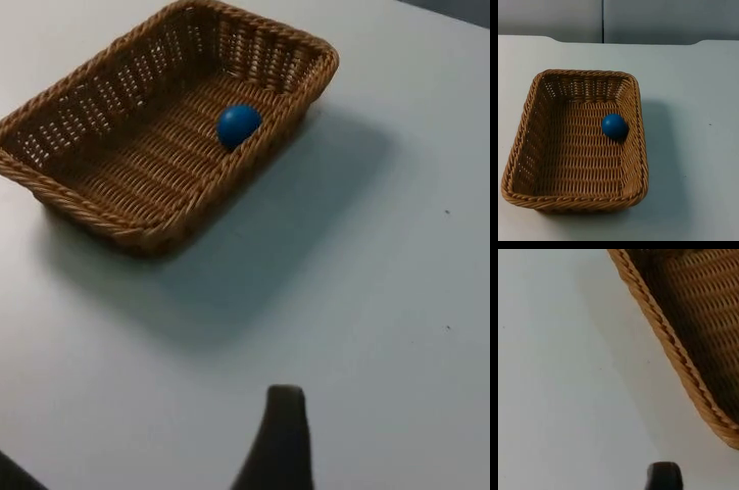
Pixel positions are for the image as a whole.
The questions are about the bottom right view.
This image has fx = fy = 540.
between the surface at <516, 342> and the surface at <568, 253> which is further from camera The surface at <568, 253>
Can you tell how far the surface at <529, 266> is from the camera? 0.598 m
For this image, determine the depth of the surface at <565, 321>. 0.544 m
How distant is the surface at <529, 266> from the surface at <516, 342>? 0.114 m
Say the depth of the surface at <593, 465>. 0.444 m
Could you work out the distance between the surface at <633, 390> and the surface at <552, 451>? 0.093 m
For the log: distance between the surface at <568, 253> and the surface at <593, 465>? 0.271 m
